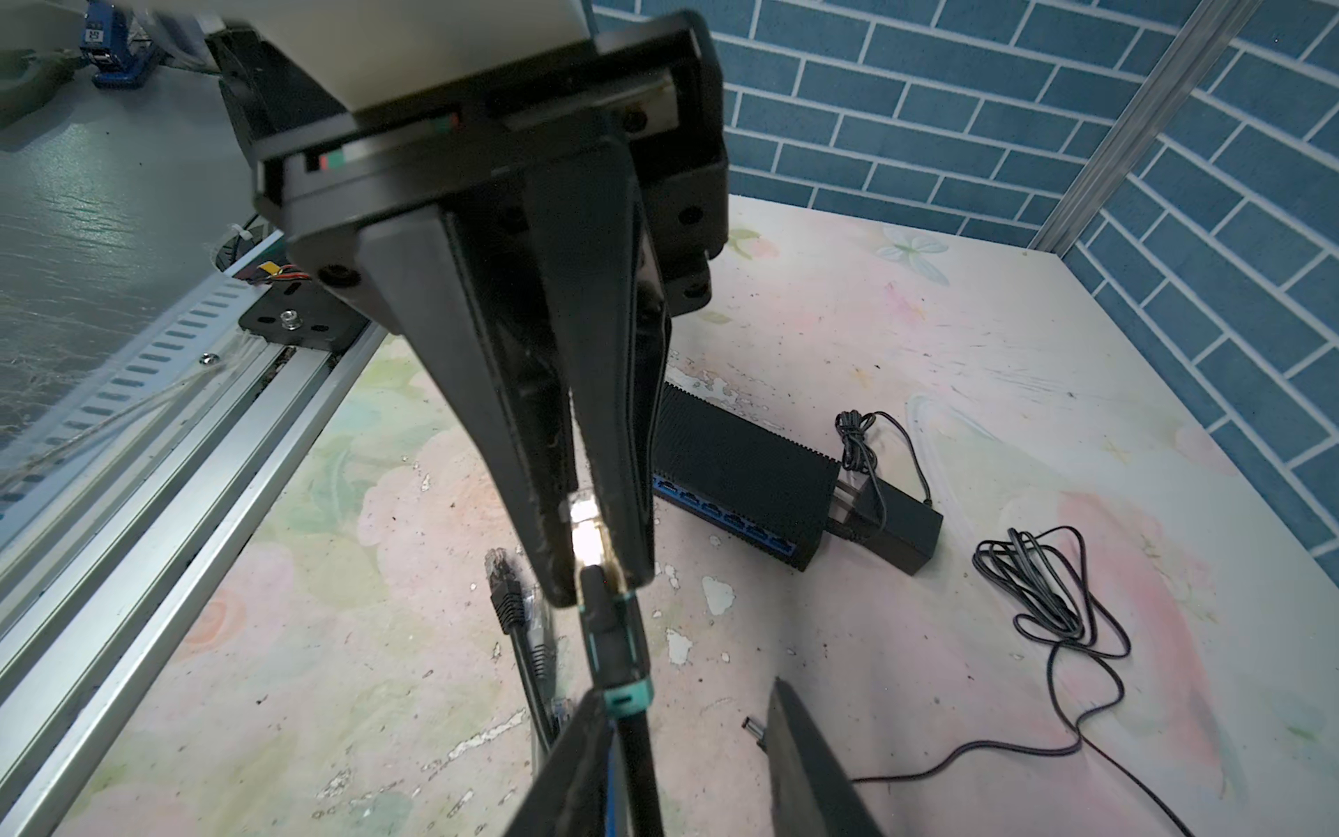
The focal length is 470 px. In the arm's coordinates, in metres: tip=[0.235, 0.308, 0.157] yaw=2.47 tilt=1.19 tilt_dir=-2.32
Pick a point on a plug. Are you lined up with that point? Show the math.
Plug: at (588, 532)
Going straight down, the gripper lands at: (616, 800)
Gap right in the image ≈ -0.021 m
Gap up in the image ≈ 0.027 m
Image right, in the arm's axes = (cos(yaw), sin(yaw)) = (cos(2.47), sin(2.47)) = (-0.783, 0.622)
Image up, in the arm's axes = (-sin(yaw), cos(yaw)) = (-0.622, -0.783)
Move = gap right · image right + gap up · image up = -0.021 · (-0.783, 0.622) + 0.027 · (-0.622, -0.783) = (0.000, -0.034) m
New position = tip + move = (0.235, 0.308) + (0.000, -0.034) = (0.235, 0.274) m
Length of the move = √(0.000² + (-0.034)²) = 0.034 m
Lined up (within 0.02 m)? 0.034 ≥ 0.02, so no
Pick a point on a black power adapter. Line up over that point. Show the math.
Black power adapter: at (897, 536)
Going straight down, the gripper lands at: (616, 800)
Gap right in the image ≈ 0.154 m
Gap up in the image ≈ 0.118 m
Image right, in the arm's axes = (cos(yaw), sin(yaw)) = (cos(2.47), sin(2.47)) = (-0.783, 0.622)
Image up, in the arm's axes = (-sin(yaw), cos(yaw)) = (-0.622, -0.783)
Move = gap right · image right + gap up · image up = 0.154 · (-0.783, 0.622) + 0.118 · (-0.622, -0.783) = (-0.194, 0.003) m
New position = tip + move = (0.235, 0.308) + (-0.194, 0.003) = (0.041, 0.311) m
Length of the move = √((-0.194)² + 0.003²) = 0.194 m
Lined up before moving (within 0.02 m)? 0.194 ≥ 0.02, so no
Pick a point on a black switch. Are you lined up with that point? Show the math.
Black switch: at (739, 464)
Going straight down, the gripper lands at: (616, 800)
Gap right in the image ≈ 0.062 m
Gap up in the image ≈ 0.155 m
Image right, in the arm's axes = (cos(yaw), sin(yaw)) = (cos(2.47), sin(2.47)) = (-0.783, 0.622)
Image up, in the arm's axes = (-sin(yaw), cos(yaw)) = (-0.622, -0.783)
Move = gap right · image right + gap up · image up = 0.062 · (-0.783, 0.622) + 0.155 · (-0.622, -0.783) = (-0.145, -0.083) m
New position = tip + move = (0.235, 0.308) + (-0.145, -0.083) = (0.090, 0.225) m
Length of the move = √((-0.145)² + (-0.083)²) = 0.167 m
Lined up (within 0.02 m)? 0.167 ≥ 0.02, so no
